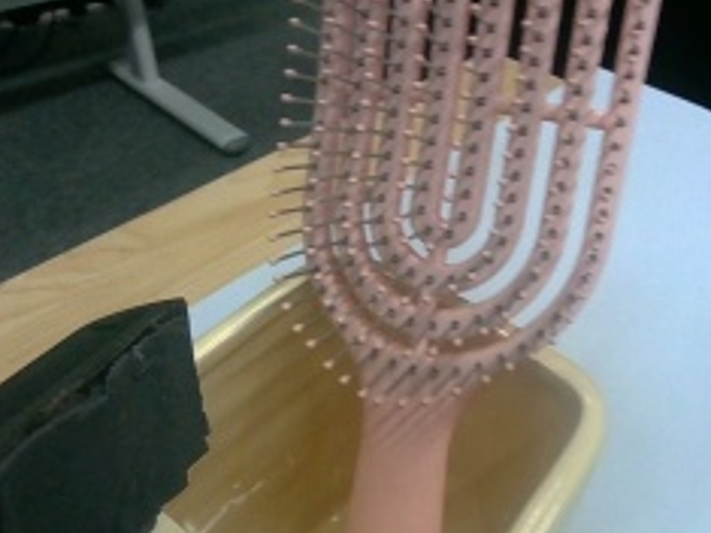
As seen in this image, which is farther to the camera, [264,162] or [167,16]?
[167,16]

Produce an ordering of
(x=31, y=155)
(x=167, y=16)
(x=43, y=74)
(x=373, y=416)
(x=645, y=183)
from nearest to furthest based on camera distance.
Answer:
(x=373, y=416)
(x=645, y=183)
(x=31, y=155)
(x=43, y=74)
(x=167, y=16)

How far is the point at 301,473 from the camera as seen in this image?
205mm

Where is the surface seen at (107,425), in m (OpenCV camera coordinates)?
(-0.026, 0.017, 0.074)

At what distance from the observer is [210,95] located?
176.9 cm

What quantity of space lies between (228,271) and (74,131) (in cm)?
141.9

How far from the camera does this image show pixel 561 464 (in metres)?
0.122

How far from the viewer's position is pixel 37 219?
1.382 meters

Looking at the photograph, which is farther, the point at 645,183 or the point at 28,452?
the point at 645,183

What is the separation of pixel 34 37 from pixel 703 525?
2.131m

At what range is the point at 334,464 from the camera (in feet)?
0.712

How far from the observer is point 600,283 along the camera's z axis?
1.064 feet

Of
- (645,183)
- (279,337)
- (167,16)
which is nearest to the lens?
(279,337)

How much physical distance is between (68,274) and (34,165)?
1.293m

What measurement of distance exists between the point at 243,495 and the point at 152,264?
7.91 inches

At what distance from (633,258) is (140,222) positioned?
274 mm

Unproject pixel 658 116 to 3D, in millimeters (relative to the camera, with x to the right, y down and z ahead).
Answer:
(222, -111, 460)

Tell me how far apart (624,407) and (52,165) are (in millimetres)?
1489

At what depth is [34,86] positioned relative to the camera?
69.89 inches

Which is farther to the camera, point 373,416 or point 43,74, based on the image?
point 43,74

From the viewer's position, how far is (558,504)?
0.117m

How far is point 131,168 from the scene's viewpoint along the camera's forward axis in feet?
4.993

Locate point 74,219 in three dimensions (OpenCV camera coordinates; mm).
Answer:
(-541, -89, 1384)
